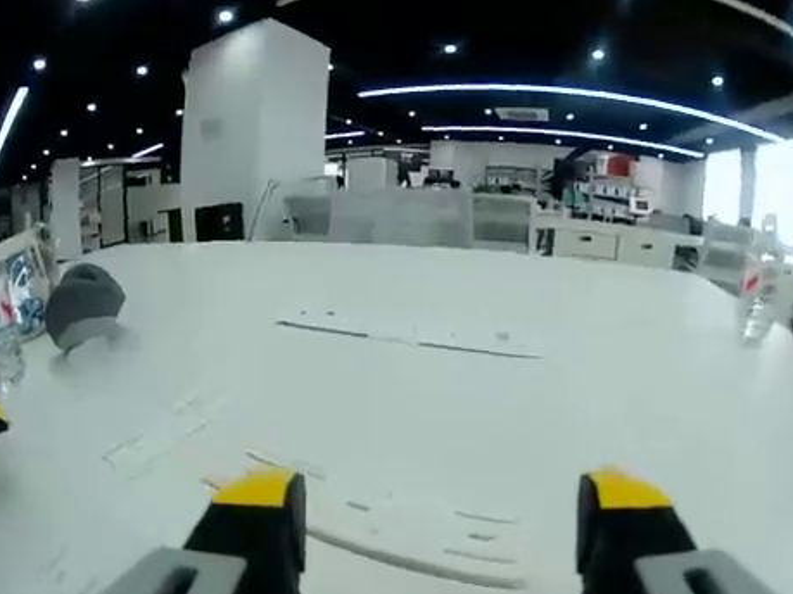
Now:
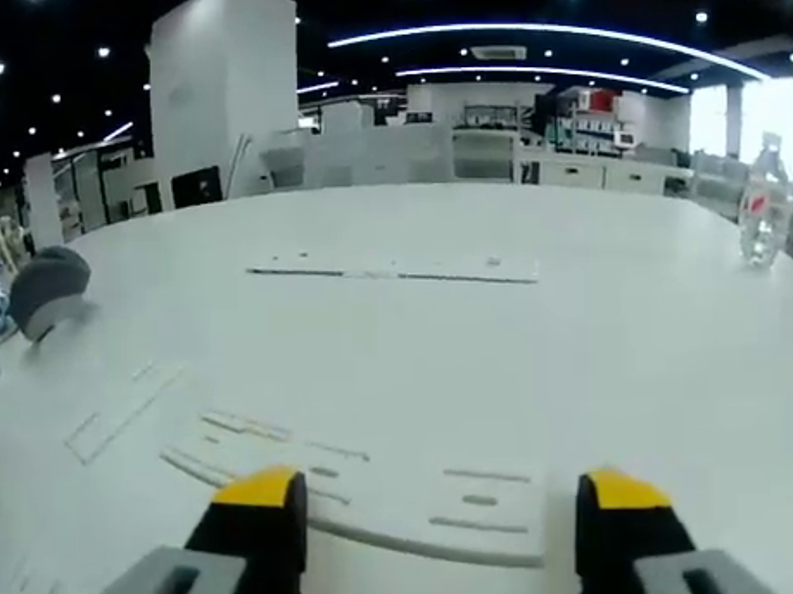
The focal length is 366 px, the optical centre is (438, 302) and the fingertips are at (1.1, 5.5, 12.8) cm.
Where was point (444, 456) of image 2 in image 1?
[454, 501]
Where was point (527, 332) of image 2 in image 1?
[531, 402]
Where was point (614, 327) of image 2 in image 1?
[608, 400]
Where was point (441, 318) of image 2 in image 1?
[455, 385]
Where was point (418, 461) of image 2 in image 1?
[430, 501]
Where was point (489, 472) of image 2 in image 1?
[489, 516]
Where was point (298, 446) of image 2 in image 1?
[332, 483]
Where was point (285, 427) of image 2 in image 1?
[321, 467]
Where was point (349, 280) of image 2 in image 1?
[373, 342]
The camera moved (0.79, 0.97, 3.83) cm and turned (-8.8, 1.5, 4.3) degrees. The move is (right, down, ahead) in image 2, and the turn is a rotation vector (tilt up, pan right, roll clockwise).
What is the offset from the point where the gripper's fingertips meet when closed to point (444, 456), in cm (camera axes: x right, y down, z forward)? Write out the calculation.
In image 1: (454, 501)
Lens distortion: too large to triangulate
Estimated depth ≈ 14.3 cm
Right of the camera ≈ 0.3 cm
Down from the camera ≈ 6.4 cm
Offset = (right, down, depth) − fingertips = (0.3, 6.4, 14.3) − (1.1, 5.5, 12.8) = (-0.8, 0.9, 1.5) cm
Is that point where the fingertips would close? no
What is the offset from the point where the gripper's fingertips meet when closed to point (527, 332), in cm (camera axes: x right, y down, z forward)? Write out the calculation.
In image 1: (531, 402)
Lens distortion: small
Without the rotation = (531, 402) rotated by (8.8, -1.5, -4.3) degrees = (523, 337)
Parallax in y = 337 − 332 = 5 px, too small to triangulate
Estimated depth ≈ 23.4 cm
Right of the camera = (x − centre x) × depth ÷ focal length = (527 − 438) × 23.4 ÷ 366 = 5.7 cm
Down from the camera = (y − centre y) × depth ÷ focal length = (332 − 302) × 23.4 ÷ 366 = 1.9 cm
Offset = (right, down, depth) − fingertips = (5.7, 1.9, 23.4) − (1.1, 5.5, 12.8) = (4.6, -3.6, 10.6) cm
Is that point where the fingertips would close? no
